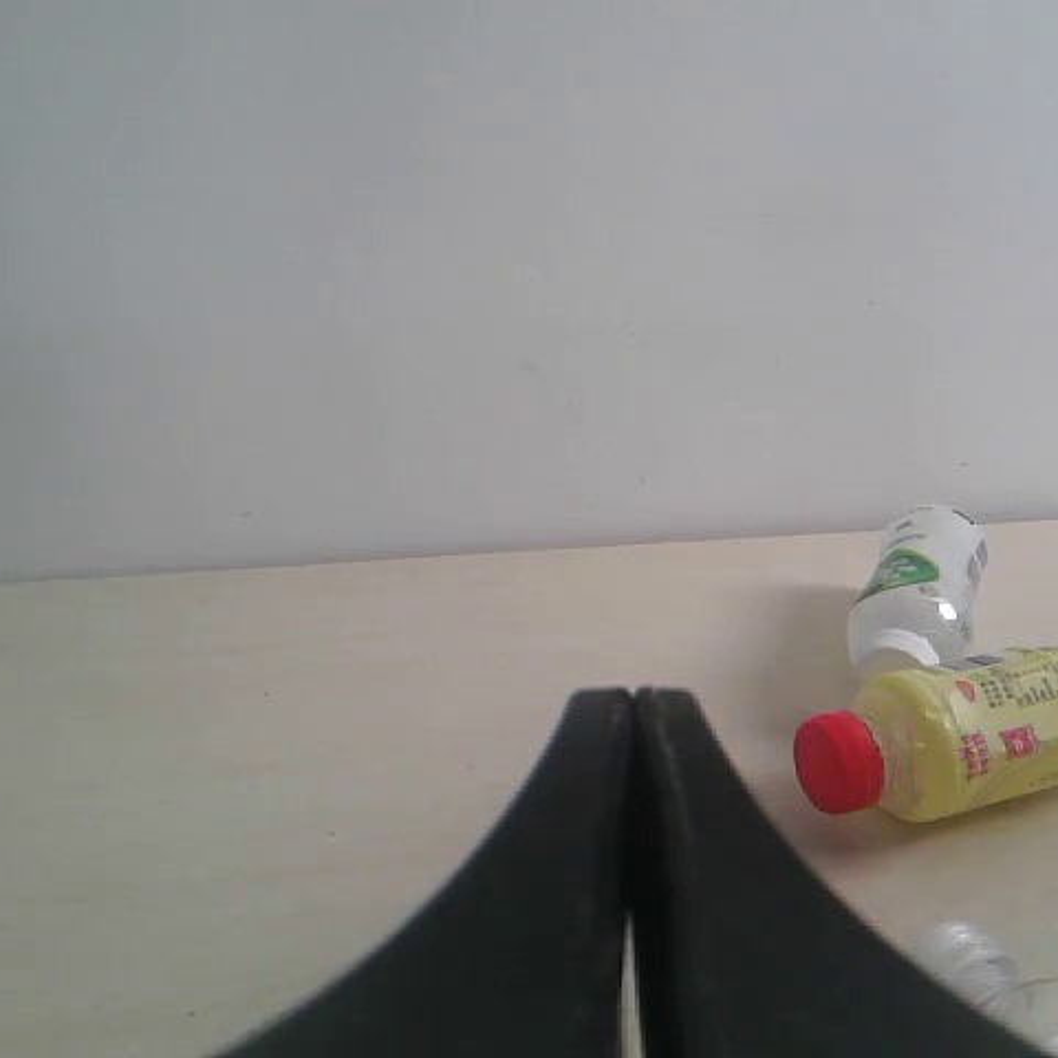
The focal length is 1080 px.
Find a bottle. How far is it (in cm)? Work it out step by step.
Pixel: (935, 743)
Edges: (987, 657), (1014, 793)
Span in pixels = √((1014 − 987)² + (793 − 657)²) = 139 px
Real span ≈ 5.8 cm
Depth = focal length × real span / span in pixels = 1080 × 5.8 / 139 = 45.1 cm
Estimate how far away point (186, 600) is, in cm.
63.2
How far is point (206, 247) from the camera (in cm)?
60.2
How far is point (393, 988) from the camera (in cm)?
6.4
